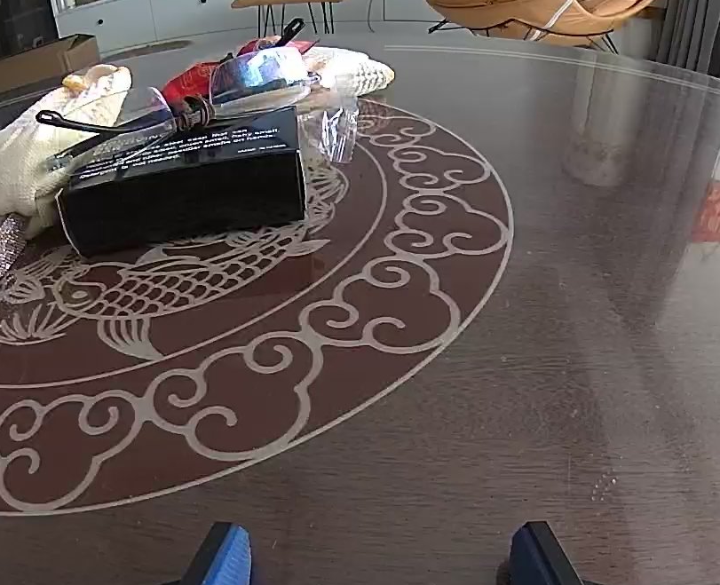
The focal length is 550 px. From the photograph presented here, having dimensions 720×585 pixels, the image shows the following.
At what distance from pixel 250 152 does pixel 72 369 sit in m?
0.103

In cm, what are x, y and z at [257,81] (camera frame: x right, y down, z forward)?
(-4.6, -9.7, 23.3)

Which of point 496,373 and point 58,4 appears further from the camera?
point 58,4

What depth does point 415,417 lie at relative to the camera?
0.147 m

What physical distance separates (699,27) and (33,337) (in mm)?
2602

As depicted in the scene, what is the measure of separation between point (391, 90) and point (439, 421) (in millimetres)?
280

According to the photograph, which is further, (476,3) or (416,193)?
(476,3)

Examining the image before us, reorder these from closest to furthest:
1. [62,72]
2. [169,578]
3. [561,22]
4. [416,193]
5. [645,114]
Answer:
[169,578] → [416,193] → [645,114] → [561,22] → [62,72]

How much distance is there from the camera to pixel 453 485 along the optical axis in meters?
0.129

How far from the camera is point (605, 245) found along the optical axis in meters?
0.213

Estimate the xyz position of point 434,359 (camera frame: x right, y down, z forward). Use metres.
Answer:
(0.023, 0.020, 0.164)

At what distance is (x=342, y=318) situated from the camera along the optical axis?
179mm

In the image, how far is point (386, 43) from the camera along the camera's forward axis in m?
0.481

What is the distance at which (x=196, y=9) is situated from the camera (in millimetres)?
2444

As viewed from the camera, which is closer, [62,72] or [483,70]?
[483,70]

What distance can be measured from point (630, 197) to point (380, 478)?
199mm

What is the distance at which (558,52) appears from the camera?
484mm

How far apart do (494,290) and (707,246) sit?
0.388 feet

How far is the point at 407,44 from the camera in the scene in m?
0.476

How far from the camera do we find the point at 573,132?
1.023ft

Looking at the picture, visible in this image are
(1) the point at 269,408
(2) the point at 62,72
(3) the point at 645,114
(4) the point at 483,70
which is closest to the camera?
(1) the point at 269,408

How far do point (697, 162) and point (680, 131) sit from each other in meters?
0.055

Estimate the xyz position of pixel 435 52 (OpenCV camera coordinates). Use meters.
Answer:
(0.064, -0.216, 0.451)
